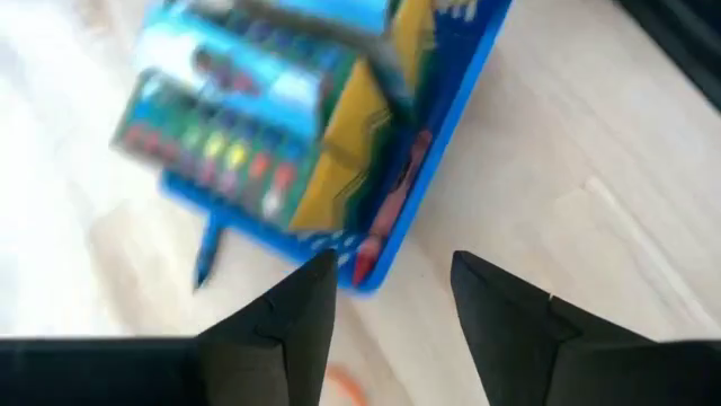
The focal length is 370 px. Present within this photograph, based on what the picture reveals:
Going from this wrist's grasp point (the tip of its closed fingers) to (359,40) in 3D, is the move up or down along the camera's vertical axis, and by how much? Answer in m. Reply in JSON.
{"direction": "up", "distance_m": 0.070}

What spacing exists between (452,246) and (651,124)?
0.107m

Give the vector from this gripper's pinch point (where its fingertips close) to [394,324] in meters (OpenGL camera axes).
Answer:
(0.006, -0.042, -0.079)

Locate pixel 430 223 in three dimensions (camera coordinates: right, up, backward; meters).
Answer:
(0.035, -0.009, -0.188)

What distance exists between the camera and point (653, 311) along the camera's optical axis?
0.161 meters

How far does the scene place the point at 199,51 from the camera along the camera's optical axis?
107 millimetres

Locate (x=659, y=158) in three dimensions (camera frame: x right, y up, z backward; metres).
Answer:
(0.136, 0.022, -0.165)

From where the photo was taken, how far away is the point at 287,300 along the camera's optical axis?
7.4 centimetres

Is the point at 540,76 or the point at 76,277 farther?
the point at 76,277

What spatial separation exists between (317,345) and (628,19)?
0.670 ft

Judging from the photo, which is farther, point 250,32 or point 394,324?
point 394,324

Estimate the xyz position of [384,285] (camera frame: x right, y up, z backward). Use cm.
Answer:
(1.1, -4.2, -19.2)

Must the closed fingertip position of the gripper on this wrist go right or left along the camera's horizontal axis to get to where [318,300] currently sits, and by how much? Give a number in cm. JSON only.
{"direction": "left", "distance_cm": 2.0}

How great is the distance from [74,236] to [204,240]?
0.104 metres

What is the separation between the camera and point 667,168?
16.4 centimetres

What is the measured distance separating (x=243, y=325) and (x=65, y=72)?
30.0 cm

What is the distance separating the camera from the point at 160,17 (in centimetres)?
11.0

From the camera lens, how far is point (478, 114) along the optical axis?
18.7 centimetres

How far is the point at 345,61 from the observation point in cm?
11.0

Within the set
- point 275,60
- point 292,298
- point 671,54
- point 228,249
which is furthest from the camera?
point 228,249

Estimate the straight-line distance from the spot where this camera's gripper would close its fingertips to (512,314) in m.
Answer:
0.043

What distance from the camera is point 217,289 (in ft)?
0.707

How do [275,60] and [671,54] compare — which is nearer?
[275,60]

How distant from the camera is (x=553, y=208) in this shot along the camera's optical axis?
17.5 cm

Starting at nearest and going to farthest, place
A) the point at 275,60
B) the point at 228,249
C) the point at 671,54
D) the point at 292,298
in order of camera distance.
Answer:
the point at 292,298
the point at 275,60
the point at 671,54
the point at 228,249

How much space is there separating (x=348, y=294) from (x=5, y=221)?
265 millimetres
